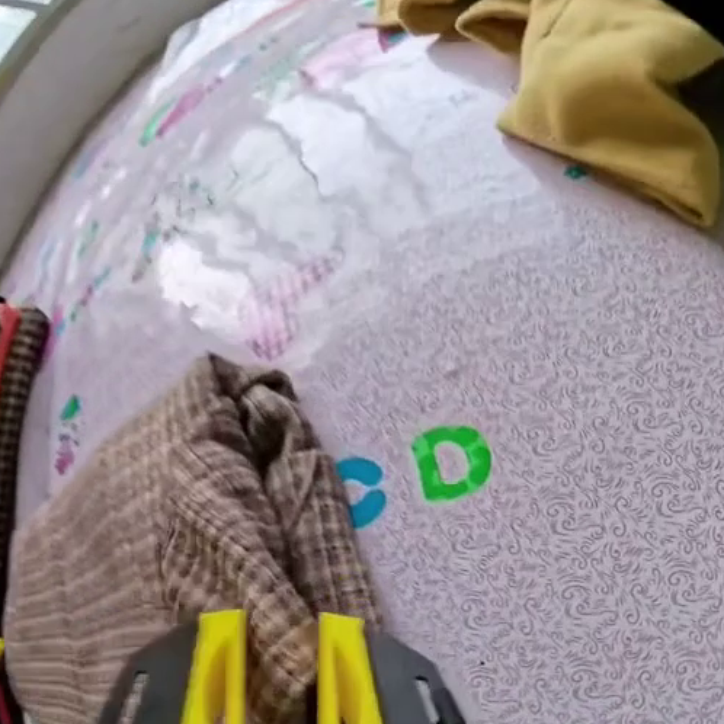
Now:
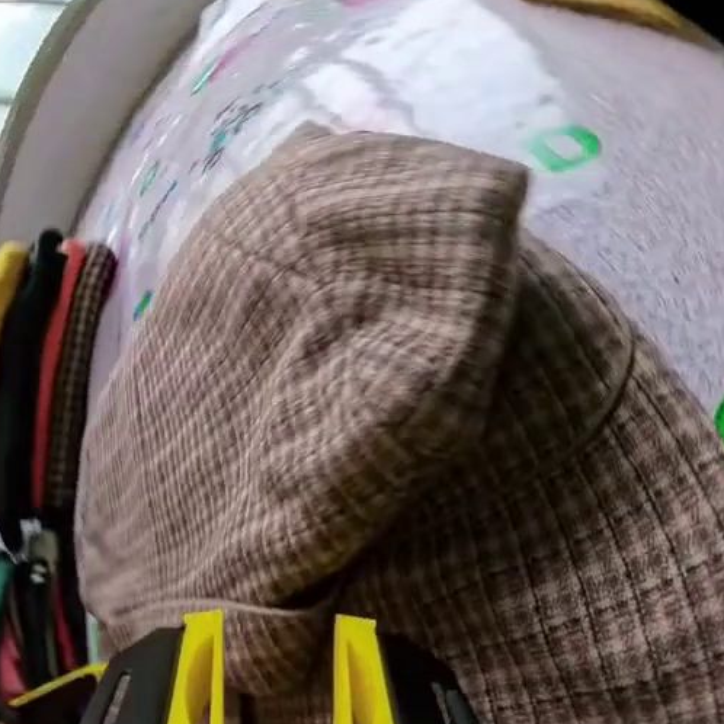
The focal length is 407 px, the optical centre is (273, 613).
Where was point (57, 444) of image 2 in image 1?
out of view
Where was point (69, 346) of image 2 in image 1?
[2, 416]
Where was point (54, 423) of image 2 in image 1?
out of view
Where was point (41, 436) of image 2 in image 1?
out of view
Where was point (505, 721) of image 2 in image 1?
out of view
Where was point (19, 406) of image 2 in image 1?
out of view
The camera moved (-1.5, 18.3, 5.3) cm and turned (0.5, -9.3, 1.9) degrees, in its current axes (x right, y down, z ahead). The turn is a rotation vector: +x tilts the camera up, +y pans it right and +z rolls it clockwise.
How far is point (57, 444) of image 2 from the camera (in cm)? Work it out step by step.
Match in image 1: out of view, so can't triangulate
Depth by eye ≈ 73.8 cm
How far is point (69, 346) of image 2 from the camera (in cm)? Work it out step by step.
Match in image 1: (2, 416)
Lens distortion: too large to triangulate
Depth by eye ≈ 67.3 cm
